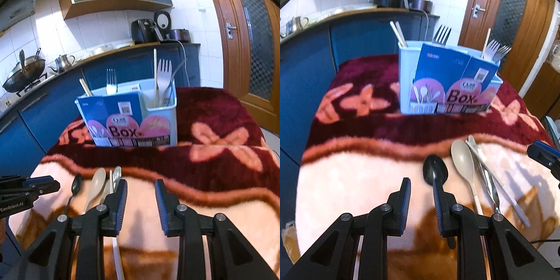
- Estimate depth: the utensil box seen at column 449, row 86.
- 180 millimeters from the camera.
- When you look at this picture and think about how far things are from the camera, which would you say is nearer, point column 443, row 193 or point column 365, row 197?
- Closer: point column 443, row 193
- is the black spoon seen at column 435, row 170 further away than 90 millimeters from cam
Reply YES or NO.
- YES.
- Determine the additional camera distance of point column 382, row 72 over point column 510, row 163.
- Looks like 125 millimeters.
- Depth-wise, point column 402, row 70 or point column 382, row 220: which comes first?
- Point column 382, row 220, by the look of it.
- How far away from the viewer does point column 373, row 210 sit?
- The depth is 74 millimeters.
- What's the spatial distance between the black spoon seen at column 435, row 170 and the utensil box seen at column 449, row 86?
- About 120 millimeters apart.
